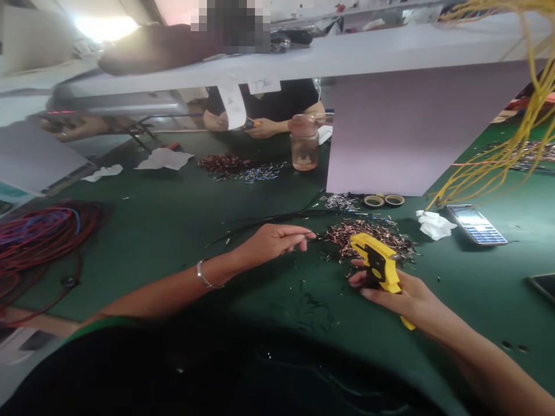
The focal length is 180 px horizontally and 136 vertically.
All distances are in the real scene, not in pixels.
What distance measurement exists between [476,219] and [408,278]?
0.942ft

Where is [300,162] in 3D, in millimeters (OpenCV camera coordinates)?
(70, -180, 551)

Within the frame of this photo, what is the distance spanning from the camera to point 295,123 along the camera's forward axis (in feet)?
1.486

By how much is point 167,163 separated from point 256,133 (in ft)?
1.200

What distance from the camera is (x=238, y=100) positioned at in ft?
0.709

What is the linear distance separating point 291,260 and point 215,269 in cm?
15.8

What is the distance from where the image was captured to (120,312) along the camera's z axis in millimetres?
257

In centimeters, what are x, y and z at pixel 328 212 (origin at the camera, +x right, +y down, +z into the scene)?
(12.9, 1.5, 44.7)

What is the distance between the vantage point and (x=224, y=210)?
1.695ft

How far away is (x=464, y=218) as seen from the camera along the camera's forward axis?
37.1cm

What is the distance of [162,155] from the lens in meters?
0.747

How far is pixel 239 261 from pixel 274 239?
66 mm

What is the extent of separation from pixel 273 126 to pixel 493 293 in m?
0.816

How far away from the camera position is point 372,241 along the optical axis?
22.2 centimetres

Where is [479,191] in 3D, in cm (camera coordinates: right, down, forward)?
(42.8, -4.5, 36.5)

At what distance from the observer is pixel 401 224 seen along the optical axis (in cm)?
39.5

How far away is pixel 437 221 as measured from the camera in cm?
37.0

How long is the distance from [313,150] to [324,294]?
47.5cm
